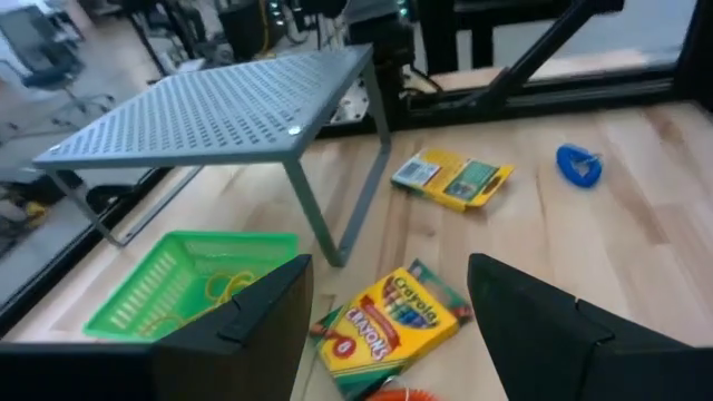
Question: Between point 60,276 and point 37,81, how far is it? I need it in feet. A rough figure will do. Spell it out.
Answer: Sixteen feet.

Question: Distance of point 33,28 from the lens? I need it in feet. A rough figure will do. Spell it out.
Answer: Twelve feet.

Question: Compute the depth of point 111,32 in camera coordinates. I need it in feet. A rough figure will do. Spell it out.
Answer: Thirteen feet.

